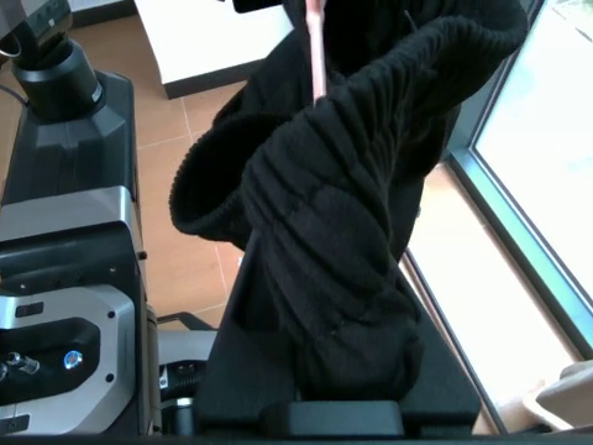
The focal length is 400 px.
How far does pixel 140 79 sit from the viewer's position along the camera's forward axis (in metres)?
2.044

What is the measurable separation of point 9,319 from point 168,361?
0.728m

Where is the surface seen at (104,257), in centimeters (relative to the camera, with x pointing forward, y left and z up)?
(43.8, 21.6, -4.0)

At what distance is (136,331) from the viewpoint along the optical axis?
0.398 meters

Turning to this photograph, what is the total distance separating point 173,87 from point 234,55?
1.116 feet

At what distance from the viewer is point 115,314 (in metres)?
0.391

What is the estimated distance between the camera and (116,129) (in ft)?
1.687

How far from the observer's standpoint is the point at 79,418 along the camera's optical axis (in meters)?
0.337

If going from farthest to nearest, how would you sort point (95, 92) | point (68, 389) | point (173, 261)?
point (173, 261), point (95, 92), point (68, 389)

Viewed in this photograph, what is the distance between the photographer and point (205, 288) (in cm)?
141.8

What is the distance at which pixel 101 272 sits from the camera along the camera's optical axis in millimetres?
430

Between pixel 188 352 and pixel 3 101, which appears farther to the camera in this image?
pixel 3 101

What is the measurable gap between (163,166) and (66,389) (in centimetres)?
147.6

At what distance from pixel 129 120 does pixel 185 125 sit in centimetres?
139.5

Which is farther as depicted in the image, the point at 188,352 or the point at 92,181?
the point at 188,352

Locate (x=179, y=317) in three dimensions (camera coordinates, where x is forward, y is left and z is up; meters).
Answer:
(1.164, 0.347, -0.280)

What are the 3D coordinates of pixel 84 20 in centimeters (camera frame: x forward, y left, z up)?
(225.2, 123.7, 118.0)

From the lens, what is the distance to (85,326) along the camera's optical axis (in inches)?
15.19

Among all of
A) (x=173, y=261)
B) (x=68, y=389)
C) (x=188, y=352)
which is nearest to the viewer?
(x=68, y=389)

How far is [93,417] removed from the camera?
34.1cm

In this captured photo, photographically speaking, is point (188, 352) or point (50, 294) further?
point (188, 352)

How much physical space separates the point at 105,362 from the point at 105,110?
0.331 meters
